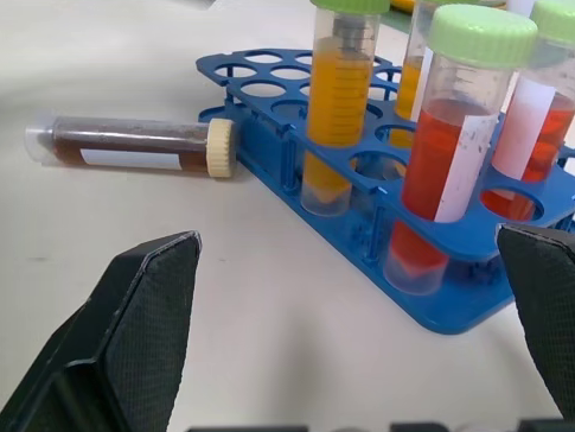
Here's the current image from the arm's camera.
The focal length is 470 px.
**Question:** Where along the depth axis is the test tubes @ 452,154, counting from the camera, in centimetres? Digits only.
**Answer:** 16.8

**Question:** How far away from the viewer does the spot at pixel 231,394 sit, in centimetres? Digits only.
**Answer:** 16.3

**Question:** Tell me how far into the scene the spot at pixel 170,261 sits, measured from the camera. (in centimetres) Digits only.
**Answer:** 8.6

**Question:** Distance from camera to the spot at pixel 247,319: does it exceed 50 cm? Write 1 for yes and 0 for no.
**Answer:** 0

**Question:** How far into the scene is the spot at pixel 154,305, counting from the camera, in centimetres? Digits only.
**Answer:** 7.7

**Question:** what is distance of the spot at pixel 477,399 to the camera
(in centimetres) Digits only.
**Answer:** 16.5

